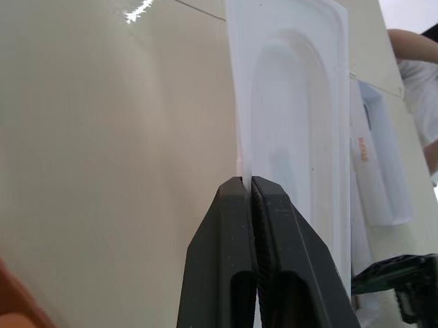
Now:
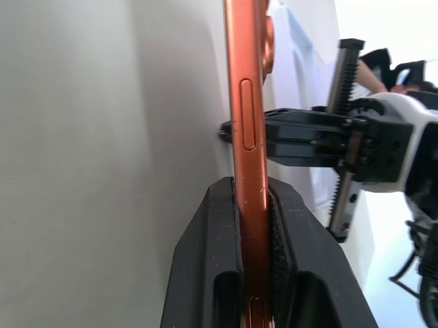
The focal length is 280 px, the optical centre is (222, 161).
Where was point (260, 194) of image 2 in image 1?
moved
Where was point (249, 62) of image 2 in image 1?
moved
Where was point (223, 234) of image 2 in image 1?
on the gripper
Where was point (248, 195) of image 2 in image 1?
moved
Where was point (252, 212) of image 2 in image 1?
moved
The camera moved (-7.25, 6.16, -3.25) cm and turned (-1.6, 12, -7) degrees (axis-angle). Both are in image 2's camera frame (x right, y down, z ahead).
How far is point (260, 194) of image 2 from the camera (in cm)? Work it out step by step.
In image 1: it moved, so can't triangulate
Depth ≈ 7.2 cm
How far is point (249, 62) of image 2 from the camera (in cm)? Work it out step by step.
In image 1: it moved, so can't triangulate
Depth ≈ 7.6 cm
